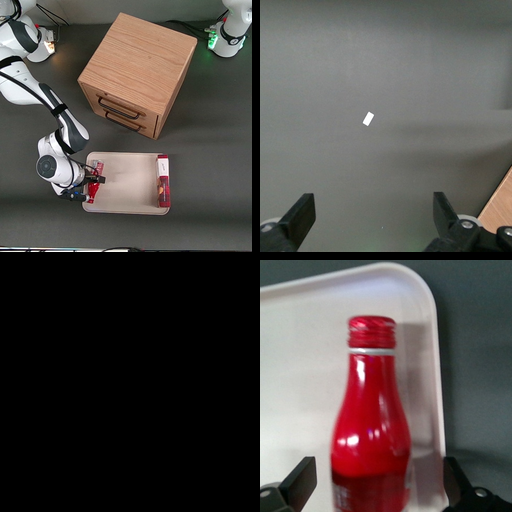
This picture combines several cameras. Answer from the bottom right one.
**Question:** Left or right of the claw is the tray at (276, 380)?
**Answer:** Left.

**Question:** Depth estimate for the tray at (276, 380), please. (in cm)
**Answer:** Approx. 18.9 cm.

